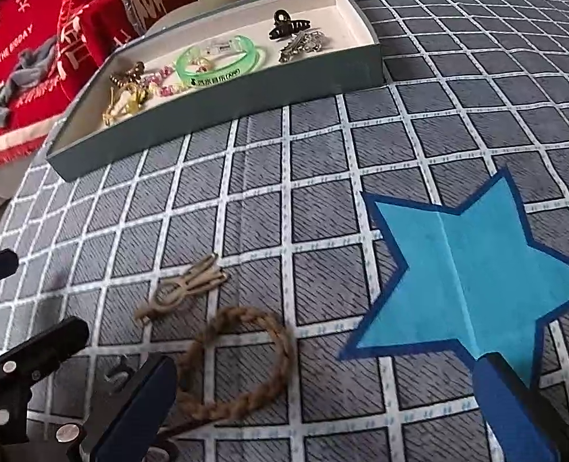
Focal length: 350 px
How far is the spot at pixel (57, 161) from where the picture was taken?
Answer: 10.4 inches
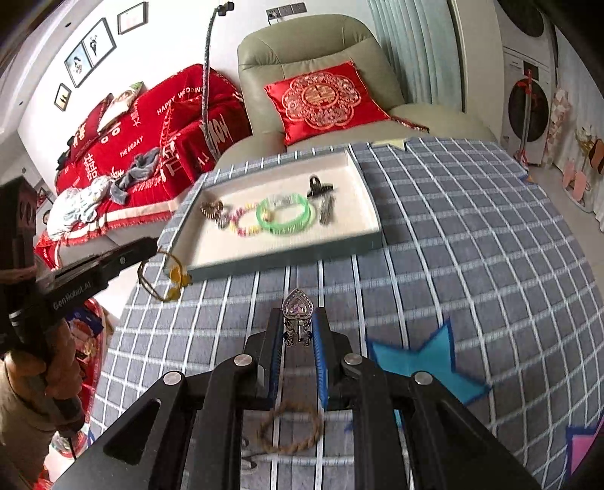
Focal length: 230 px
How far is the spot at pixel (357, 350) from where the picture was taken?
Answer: 7.7 inches
